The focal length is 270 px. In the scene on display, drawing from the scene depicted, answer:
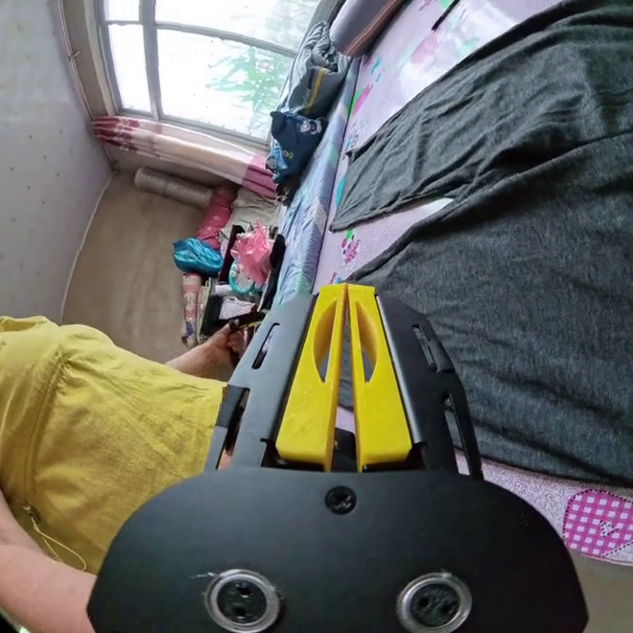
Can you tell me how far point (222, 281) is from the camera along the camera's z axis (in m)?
2.115

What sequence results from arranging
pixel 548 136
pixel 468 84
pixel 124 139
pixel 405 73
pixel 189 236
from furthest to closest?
pixel 189 236 → pixel 124 139 → pixel 405 73 → pixel 468 84 → pixel 548 136

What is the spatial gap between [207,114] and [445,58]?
2.931 meters

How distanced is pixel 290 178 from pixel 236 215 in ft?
4.991

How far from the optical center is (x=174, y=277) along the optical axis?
2973 mm

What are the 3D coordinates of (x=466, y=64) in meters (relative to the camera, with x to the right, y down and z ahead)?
(0.271, -0.459, 0.305)

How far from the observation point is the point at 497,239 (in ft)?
0.838

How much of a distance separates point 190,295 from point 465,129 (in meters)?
2.786

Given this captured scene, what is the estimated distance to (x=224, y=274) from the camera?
2.098 metres

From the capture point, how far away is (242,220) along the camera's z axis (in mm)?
2738

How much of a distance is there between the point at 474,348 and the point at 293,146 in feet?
4.444

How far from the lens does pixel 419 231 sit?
1.257ft

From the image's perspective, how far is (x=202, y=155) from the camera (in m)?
2.253

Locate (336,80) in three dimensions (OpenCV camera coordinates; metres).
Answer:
(0.076, -1.173, 1.021)

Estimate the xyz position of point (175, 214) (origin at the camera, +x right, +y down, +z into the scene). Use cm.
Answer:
(-180.4, -124.3, 301.6)

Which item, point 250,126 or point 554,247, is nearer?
point 554,247

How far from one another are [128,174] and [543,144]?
4256 millimetres

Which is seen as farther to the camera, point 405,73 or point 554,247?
point 405,73

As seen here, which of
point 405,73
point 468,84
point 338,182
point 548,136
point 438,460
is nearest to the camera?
point 438,460

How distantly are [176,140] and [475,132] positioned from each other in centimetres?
291.1

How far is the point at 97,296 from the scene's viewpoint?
2.752 m

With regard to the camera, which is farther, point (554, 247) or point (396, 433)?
point (554, 247)

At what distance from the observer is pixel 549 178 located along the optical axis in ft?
0.591
